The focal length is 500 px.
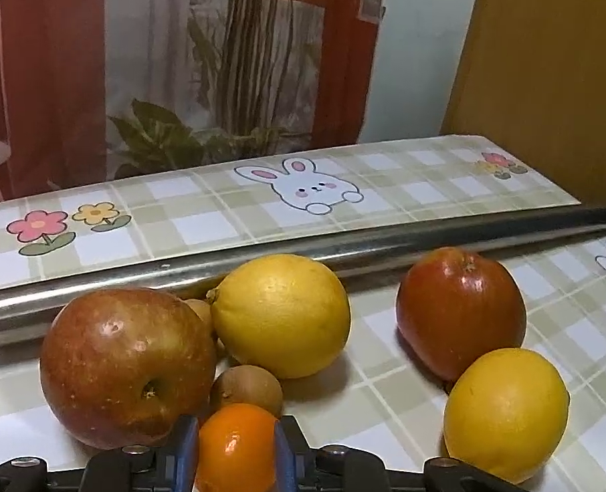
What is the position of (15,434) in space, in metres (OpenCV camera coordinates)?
(-0.124, 0.080, 0.177)

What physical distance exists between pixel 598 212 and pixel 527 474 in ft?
1.21

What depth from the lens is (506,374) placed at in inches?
7.55

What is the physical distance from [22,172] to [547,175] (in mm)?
709

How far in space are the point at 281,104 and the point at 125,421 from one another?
2.154ft

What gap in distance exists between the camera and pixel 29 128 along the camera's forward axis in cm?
54.3

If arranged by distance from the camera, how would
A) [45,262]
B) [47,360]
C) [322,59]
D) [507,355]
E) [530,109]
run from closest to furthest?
1. [47,360]
2. [507,355]
3. [45,262]
4. [530,109]
5. [322,59]

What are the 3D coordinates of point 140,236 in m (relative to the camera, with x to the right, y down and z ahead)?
(-0.108, -0.007, 0.318)

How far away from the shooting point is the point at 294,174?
1.428ft

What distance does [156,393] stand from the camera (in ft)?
0.55

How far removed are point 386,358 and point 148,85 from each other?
513mm

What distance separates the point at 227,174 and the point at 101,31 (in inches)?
11.67

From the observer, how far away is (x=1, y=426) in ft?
0.59

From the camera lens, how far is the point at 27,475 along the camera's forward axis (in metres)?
0.08

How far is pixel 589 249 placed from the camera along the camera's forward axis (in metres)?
0.43

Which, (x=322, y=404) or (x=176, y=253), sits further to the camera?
(x=176, y=253)

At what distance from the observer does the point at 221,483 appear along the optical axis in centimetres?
13.2

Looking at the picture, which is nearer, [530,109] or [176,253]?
[176,253]

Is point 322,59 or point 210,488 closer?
point 210,488

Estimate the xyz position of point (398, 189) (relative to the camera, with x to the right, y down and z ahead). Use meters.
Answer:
(0.088, -0.053, 0.450)

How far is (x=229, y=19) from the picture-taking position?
627 mm

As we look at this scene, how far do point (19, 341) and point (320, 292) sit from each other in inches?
5.86

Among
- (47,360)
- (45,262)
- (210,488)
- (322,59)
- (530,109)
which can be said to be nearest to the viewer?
(210,488)
